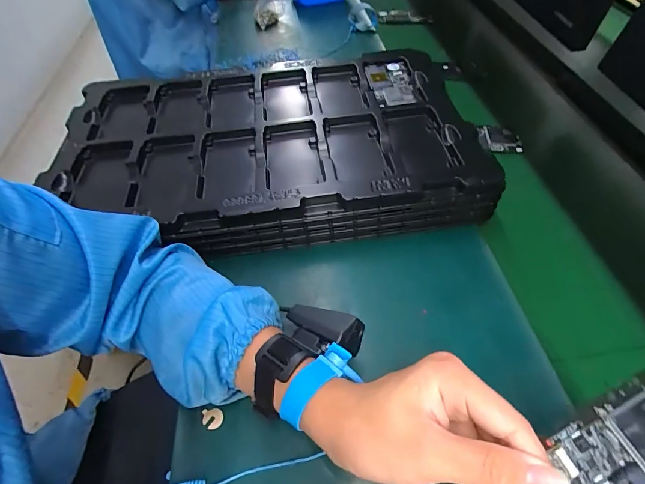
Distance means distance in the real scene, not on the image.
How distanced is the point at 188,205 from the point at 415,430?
0.321 meters

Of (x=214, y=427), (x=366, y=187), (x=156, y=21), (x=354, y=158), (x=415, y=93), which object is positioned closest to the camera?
(x=214, y=427)

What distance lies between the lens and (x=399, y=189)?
39.2cm

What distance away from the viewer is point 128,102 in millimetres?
549

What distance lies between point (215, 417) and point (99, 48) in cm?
125.6

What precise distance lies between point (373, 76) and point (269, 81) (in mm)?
165

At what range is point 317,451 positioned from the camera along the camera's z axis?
295 mm

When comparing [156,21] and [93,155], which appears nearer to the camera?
[93,155]

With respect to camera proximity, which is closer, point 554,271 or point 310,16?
point 554,271

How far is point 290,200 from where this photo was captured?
39.3 centimetres

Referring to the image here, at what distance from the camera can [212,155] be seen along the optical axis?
0.478 meters

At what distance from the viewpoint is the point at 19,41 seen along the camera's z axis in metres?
1.029

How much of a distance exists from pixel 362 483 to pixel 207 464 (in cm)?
13.2

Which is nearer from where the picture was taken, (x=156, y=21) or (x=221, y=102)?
(x=221, y=102)

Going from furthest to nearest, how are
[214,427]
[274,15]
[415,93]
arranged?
[274,15] → [415,93] → [214,427]

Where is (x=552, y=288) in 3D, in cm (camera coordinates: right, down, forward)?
(35.5, 7.2, 53.3)

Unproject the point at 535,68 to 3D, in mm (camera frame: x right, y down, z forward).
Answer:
(401, -326, 652)

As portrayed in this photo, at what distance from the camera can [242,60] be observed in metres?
0.700

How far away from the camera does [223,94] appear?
1.813 ft

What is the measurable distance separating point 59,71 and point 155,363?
1.241 m

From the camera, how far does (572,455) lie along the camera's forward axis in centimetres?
19.8

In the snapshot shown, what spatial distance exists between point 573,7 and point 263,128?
590mm

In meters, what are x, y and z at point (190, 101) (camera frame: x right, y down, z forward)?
(-0.203, -0.217, 0.532)
